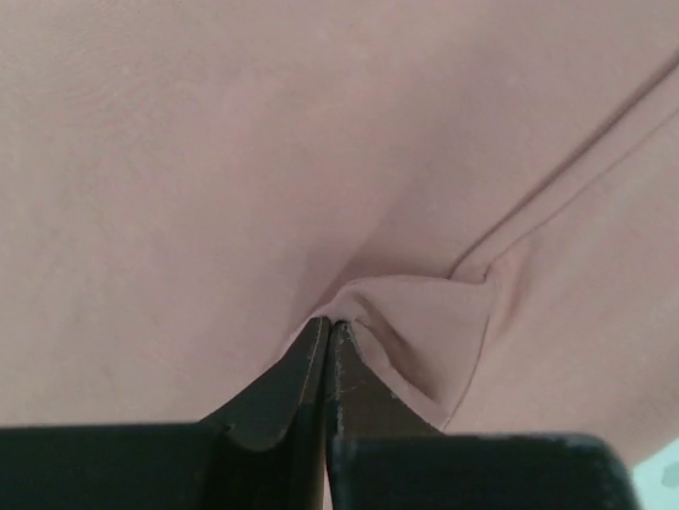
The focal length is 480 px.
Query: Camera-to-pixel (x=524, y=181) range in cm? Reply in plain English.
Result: About 17.5 centimeters.
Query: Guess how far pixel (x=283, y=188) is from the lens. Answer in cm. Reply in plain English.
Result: It's about 18.5 centimeters away.
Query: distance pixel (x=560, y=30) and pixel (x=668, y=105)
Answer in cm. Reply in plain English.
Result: I get 4.7 centimeters.
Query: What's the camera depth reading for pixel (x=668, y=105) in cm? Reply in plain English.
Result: The depth is 16.1 centimeters.
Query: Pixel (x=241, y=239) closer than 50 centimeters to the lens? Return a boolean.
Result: True
